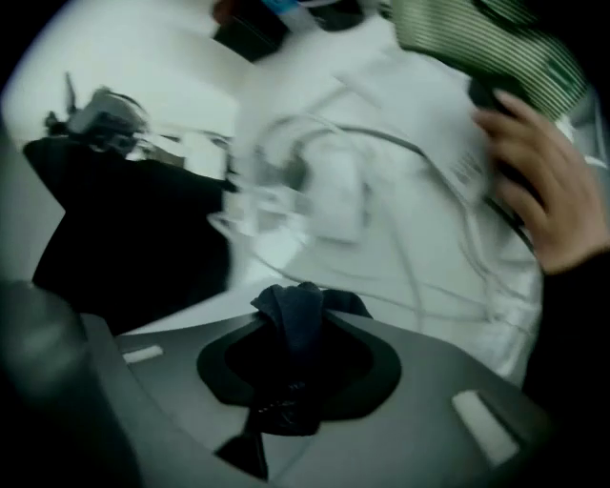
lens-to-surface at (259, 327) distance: 73 mm.
